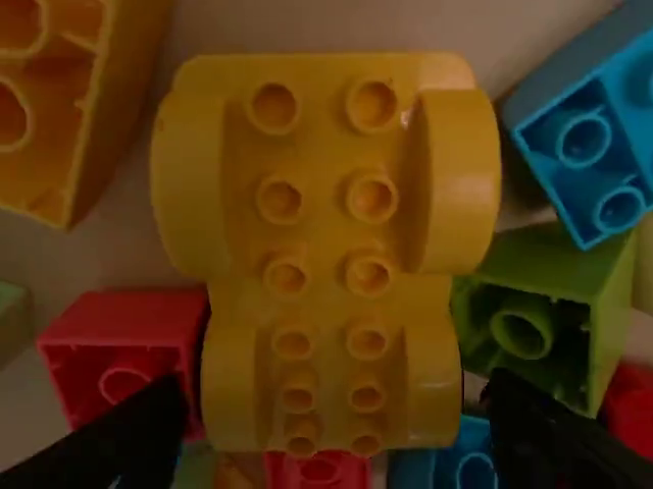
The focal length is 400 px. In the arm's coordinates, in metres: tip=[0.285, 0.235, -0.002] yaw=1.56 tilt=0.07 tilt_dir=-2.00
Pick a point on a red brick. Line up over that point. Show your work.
Red brick: pixel (134, 321)
Going straight down, the gripper lands at: (337, 392)
Error right in the image ≈ -0.045 m
Error up in the image ≈ 0.021 m
Image right, in the arm's axes = (cos(yaw), sin(yaw)) = (cos(1.56), sin(1.56)) = (0.011, 1.000)
Image up, in the arm's axes = (-sin(yaw), cos(yaw)) = (-1.000, 0.011)
Move = error right × image right + error up × image up = -0.045 × (0.011, 1.000) + 0.021 × (-1.000, 0.011) = (-0.021, -0.045) m
Target = tip + move = (0.285, 0.235) + (-0.021, -0.045) = (0.264, 0.190) m
Distance to move = √((-0.021)² + (-0.045)²) = 0.050 m
Lined up to begin with (within 0.02 m)? 0.050 ≥ 0.02, so no
